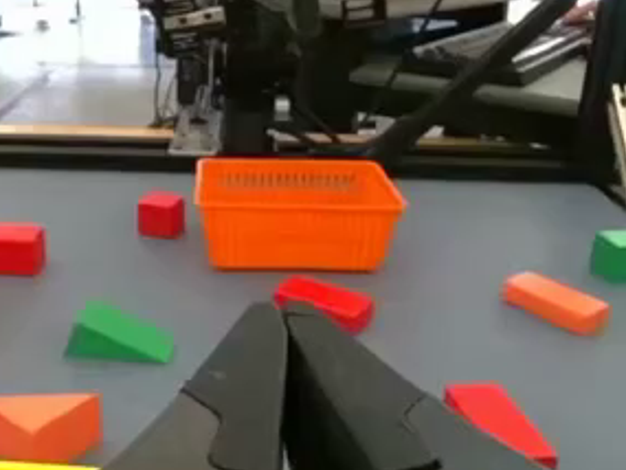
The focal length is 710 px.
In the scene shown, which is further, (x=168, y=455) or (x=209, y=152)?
(x=209, y=152)

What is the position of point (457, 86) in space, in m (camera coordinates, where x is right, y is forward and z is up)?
(0.145, 0.750, 0.152)

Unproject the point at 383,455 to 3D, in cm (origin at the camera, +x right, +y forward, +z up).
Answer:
(0.6, 6.4, -1.9)

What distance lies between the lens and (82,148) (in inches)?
29.45

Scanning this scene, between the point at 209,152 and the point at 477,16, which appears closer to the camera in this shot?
the point at 209,152

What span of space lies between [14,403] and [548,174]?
62.5 centimetres

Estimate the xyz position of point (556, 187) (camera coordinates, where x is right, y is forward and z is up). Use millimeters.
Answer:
(247, 771, 49)

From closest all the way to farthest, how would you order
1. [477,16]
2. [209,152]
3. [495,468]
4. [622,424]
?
[495,468] < [622,424] < [209,152] < [477,16]

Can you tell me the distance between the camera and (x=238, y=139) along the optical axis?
2.453ft

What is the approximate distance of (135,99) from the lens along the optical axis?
162.33 inches

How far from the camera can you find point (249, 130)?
749 mm

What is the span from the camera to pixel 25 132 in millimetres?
794

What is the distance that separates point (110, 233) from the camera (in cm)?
58.2

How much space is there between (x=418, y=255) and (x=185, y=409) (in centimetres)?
52.3

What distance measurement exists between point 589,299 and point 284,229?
20.9 cm

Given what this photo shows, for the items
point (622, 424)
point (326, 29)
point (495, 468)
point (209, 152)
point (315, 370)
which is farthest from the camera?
point (209, 152)

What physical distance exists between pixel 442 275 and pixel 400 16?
22.56 inches

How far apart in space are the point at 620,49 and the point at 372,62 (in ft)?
1.134

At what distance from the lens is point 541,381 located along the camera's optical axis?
0.434 metres

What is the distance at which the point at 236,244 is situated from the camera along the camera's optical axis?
525 mm

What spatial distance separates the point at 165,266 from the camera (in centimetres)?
53.4

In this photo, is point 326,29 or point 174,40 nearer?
point 174,40

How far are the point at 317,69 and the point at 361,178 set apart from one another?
44.3cm
